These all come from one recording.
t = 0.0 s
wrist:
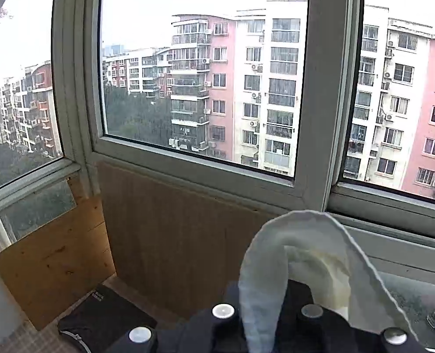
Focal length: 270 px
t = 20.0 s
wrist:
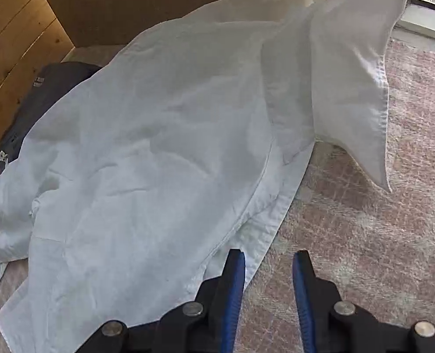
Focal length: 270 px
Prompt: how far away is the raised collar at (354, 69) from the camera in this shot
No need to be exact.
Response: 6 inches

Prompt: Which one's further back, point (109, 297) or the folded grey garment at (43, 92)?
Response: The folded grey garment at (43, 92)

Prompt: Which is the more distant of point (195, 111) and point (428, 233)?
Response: Point (195, 111)

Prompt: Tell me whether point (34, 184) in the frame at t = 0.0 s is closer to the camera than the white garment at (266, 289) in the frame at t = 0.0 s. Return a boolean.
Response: False

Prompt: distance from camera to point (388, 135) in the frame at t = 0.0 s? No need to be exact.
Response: 16 inches

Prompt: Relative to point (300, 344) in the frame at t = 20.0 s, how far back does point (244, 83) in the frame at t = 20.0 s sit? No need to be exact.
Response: 2 inches

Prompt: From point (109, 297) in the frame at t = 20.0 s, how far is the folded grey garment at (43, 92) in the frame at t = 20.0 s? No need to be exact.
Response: 16 inches

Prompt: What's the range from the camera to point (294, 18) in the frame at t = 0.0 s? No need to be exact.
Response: 16 inches

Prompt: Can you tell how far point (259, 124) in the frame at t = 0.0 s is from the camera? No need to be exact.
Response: 20 inches

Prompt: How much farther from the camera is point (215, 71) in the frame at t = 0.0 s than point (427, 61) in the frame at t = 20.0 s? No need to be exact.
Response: 13 inches

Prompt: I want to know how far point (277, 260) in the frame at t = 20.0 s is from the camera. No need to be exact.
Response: 7 inches

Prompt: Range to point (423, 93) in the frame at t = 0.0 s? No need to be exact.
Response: 13 inches

